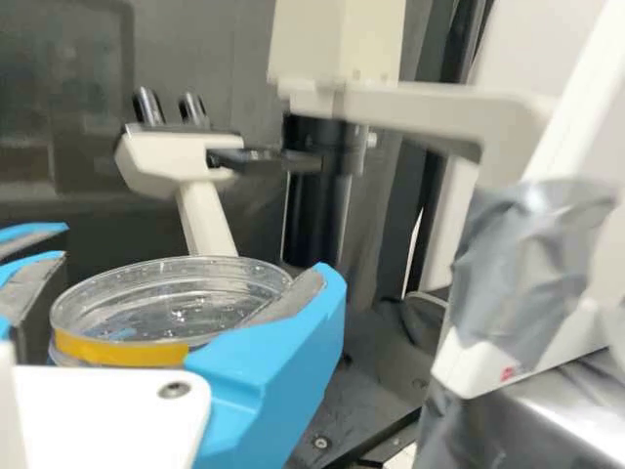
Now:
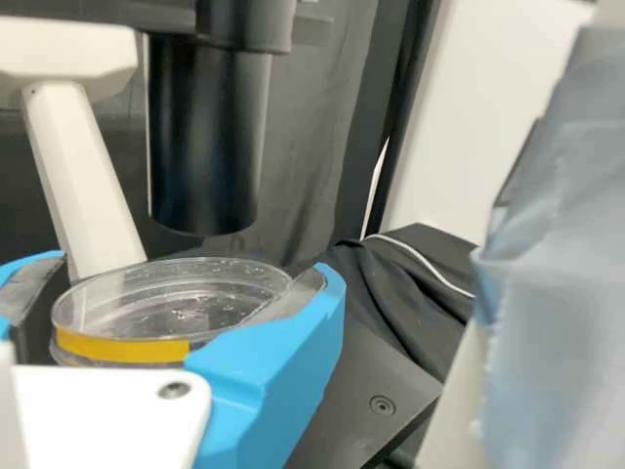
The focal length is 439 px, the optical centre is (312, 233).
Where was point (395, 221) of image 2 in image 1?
[431, 283]
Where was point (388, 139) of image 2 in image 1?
[422, 208]
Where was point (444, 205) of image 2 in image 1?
hidden
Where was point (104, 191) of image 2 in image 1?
[229, 250]
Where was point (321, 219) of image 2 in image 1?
[365, 280]
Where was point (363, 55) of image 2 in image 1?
[398, 138]
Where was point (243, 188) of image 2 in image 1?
[333, 243]
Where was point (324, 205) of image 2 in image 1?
[367, 267]
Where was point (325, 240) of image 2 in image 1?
[370, 297]
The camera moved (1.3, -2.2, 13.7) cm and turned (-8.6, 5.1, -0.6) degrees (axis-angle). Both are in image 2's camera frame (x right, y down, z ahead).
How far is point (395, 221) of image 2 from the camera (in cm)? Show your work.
Match in image 1: (431, 283)
Lens distortion: small
With the camera's turn undone = (431, 283) rotated by (8.6, -5.1, 0.6) degrees = (389, 218)
Disparity in x = 389 - 395 = -6 px, too small to triangulate
Estimated depth ≈ 120.3 cm
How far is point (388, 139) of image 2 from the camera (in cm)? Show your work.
Match in image 1: (422, 208)
Lens distortion: small
With the camera's turn undone = (422, 208) rotated by (8.6, -5.1, 0.6) degrees = (384, 143)
Disparity in x = 384 - 388 = -4 px, too small to triangulate
Estimated depth ≈ 116.3 cm
